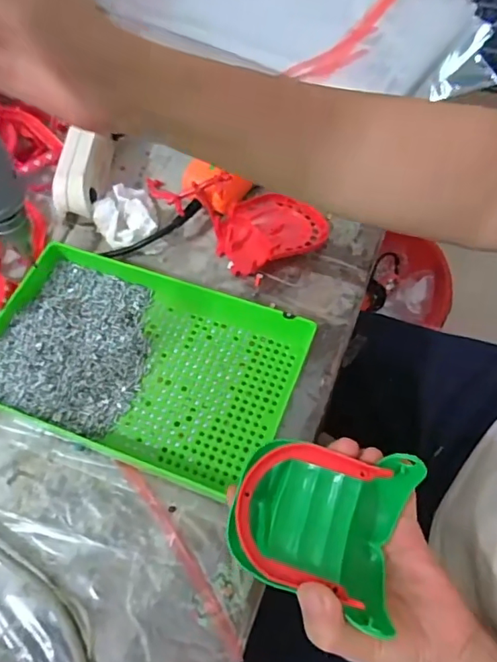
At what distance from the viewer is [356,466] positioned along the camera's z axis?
29.5cm

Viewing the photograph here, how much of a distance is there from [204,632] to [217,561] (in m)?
0.043

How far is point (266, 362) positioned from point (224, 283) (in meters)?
0.093

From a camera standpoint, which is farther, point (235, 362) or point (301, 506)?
point (235, 362)

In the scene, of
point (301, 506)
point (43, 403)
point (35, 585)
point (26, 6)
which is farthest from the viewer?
point (43, 403)

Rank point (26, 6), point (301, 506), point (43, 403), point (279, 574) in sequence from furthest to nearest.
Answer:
point (43, 403) → point (301, 506) → point (279, 574) → point (26, 6)

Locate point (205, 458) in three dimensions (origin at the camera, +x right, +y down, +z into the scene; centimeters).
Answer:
(-3.1, 9.2, 37.0)

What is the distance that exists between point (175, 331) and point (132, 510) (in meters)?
0.142

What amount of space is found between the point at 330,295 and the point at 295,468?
182 millimetres

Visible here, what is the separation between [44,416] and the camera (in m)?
0.379

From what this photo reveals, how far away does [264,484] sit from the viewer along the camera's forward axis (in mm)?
316

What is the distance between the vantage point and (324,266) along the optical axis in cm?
45.9

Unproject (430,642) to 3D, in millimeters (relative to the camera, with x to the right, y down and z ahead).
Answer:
(103, 175, 289)

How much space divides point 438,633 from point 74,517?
24.9 centimetres

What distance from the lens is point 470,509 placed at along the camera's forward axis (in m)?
0.393

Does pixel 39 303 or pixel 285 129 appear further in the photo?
pixel 39 303

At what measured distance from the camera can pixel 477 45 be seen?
624 mm

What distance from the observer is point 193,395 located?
0.394 meters

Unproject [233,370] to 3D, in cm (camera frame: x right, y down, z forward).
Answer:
(-1.2, 3.2, 40.2)

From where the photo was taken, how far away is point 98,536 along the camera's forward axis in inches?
14.18

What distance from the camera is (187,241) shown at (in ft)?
1.593

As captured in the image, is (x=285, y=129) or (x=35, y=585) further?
(x=35, y=585)

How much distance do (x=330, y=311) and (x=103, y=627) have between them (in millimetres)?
290
